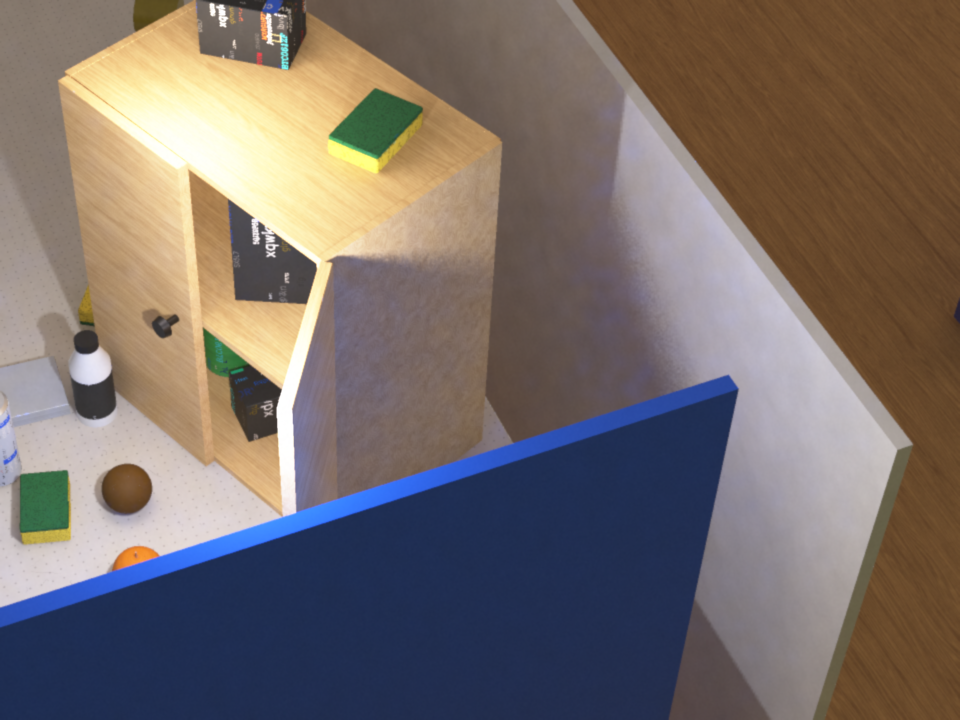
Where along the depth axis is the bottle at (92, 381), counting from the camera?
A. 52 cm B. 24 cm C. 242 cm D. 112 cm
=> C
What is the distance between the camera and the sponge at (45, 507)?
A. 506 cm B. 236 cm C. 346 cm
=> B
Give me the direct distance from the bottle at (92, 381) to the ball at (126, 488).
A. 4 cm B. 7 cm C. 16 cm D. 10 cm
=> C
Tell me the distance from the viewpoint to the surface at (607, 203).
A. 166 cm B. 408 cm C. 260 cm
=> C
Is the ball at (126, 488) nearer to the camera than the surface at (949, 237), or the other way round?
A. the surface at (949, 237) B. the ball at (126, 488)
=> B
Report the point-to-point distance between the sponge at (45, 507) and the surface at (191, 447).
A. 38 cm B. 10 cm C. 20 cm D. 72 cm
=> C
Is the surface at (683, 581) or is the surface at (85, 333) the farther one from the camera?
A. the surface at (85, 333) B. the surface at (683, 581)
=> A
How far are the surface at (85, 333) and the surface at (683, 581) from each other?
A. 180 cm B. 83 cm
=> B
